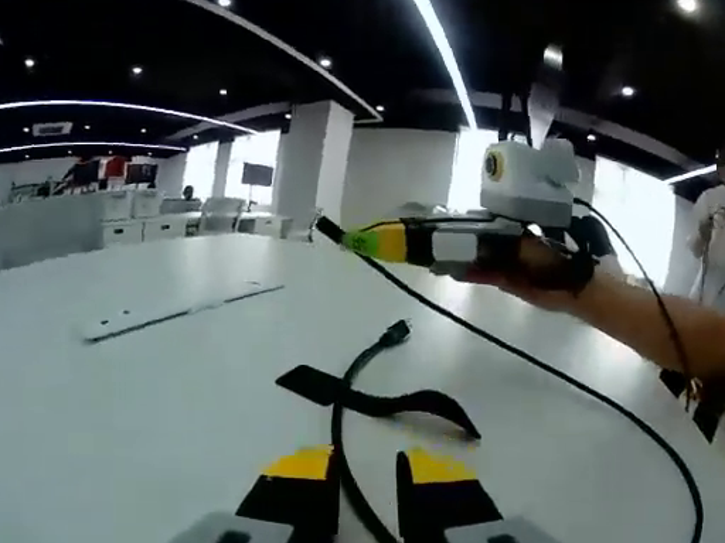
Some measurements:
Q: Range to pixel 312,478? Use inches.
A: Approx. 2.8 inches.
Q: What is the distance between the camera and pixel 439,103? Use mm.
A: Approx. 3961 millimetres.
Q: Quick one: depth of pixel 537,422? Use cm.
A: Approx. 17.3 centimetres.
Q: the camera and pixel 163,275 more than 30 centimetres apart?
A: Yes.
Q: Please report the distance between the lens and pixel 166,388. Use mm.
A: Approx. 159 millimetres.
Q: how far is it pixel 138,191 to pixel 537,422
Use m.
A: Approx. 2.675 metres.
